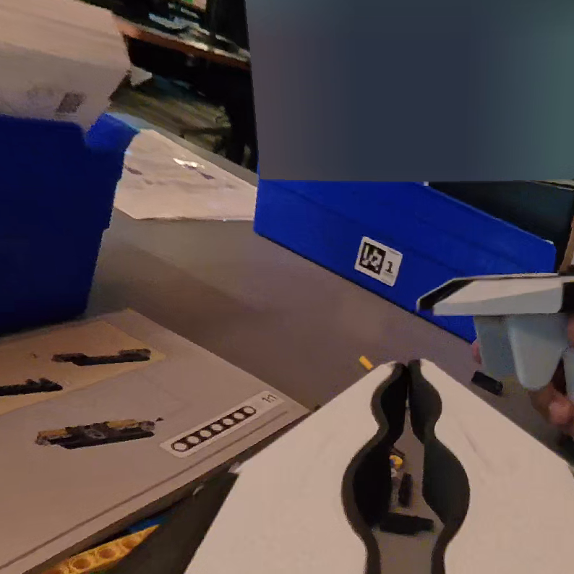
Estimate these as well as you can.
The range from the camera to point column 269, row 353 is 0.371 m.
In camera coordinates, point column 353, row 489 has a depth of 0.087 m.
Depth-wise, of point column 417, row 459 and point column 554, row 448, the nearer is point column 417, row 459.
Between point column 390, row 237 and point column 527, row 266, the one that lies farther from the camera is point column 390, row 237.
Seen from the camera, point column 54, row 466 lies at a depth of 0.229 m.
